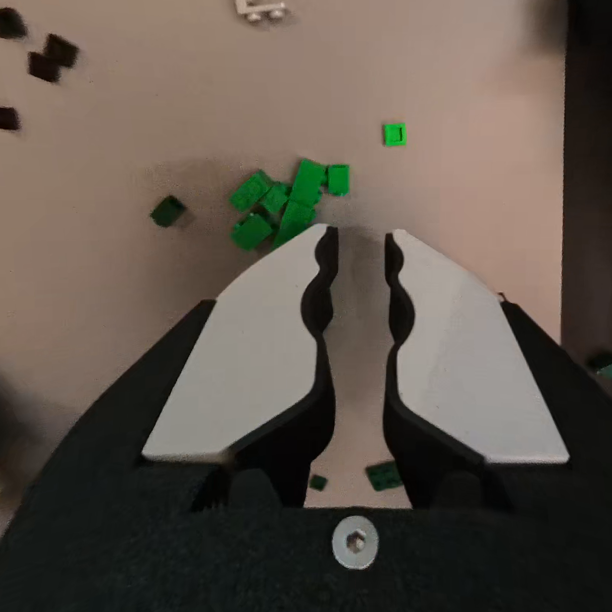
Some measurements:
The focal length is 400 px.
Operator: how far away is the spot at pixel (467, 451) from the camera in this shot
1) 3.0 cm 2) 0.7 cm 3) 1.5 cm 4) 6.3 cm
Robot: 4)
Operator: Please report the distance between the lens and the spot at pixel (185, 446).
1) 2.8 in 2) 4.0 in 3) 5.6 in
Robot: 1)
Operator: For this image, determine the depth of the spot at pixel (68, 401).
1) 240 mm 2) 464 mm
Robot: 1)
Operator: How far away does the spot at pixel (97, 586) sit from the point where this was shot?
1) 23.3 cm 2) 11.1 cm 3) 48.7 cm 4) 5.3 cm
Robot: 4)
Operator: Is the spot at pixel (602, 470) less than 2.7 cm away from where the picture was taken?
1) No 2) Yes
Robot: 1)
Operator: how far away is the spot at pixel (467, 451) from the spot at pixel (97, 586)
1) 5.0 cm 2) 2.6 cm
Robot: 1)
